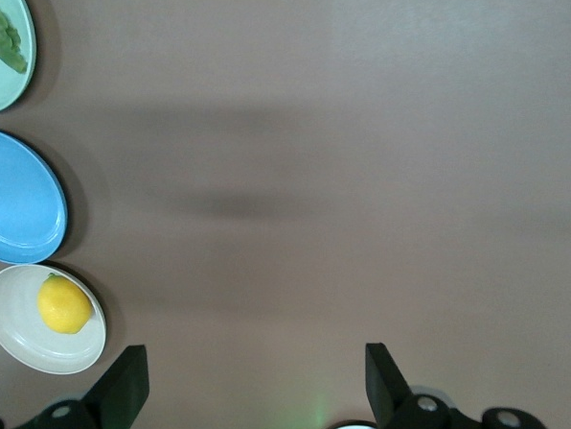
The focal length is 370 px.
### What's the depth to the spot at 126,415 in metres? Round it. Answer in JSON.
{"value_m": 0.13}

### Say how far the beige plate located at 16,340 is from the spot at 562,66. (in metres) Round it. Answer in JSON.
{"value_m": 0.82}

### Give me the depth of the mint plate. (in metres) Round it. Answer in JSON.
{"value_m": 0.44}

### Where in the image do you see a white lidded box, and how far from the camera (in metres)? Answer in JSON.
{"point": null, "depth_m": null}

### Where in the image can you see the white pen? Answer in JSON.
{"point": null}

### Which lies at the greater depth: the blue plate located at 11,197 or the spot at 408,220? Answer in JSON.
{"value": "blue plate located at 11,197"}

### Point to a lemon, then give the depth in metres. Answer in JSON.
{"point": [65, 304], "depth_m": 0.51}

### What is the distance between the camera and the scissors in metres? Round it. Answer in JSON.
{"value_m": null}

